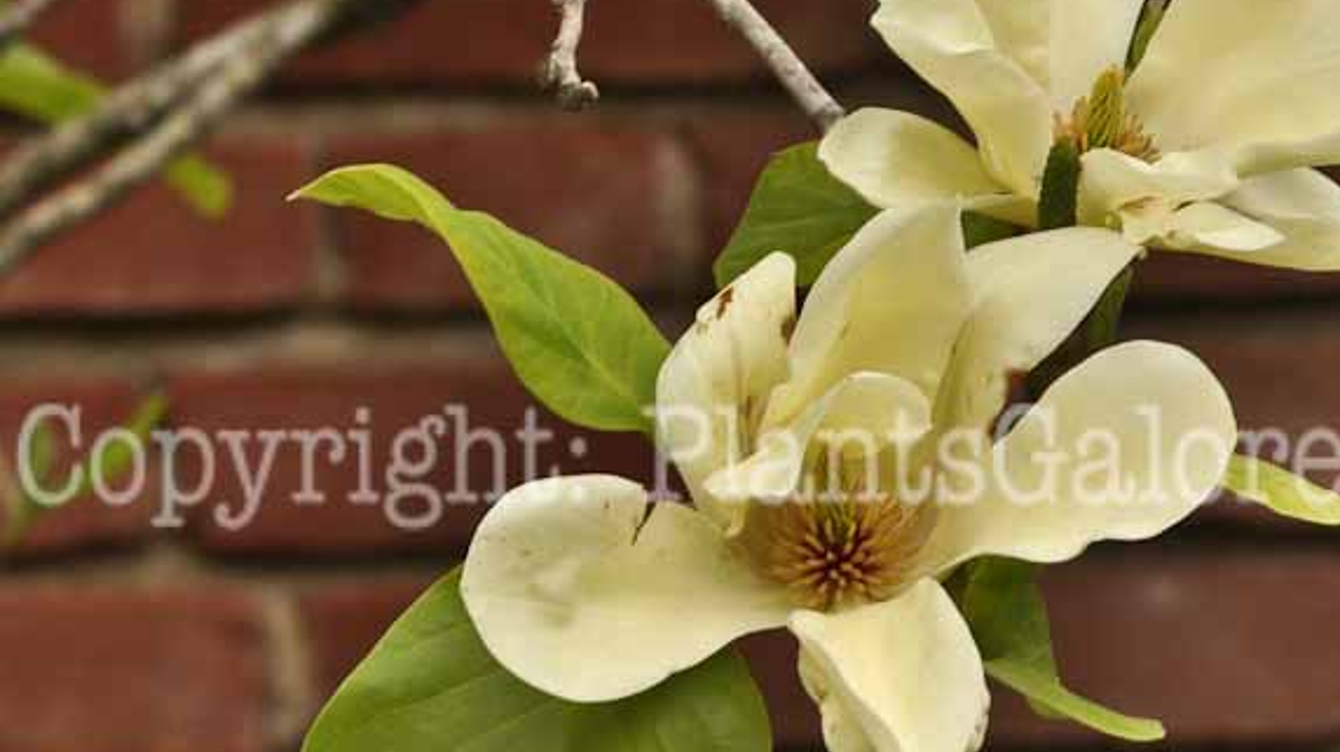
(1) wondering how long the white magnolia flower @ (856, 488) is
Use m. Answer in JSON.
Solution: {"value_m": 0.139}
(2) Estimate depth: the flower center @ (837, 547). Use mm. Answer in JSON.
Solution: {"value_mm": 627}
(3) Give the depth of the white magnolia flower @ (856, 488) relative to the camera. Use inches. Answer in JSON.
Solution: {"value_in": 24.6}
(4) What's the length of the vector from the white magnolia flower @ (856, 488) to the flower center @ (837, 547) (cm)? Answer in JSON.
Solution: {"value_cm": 1.2}
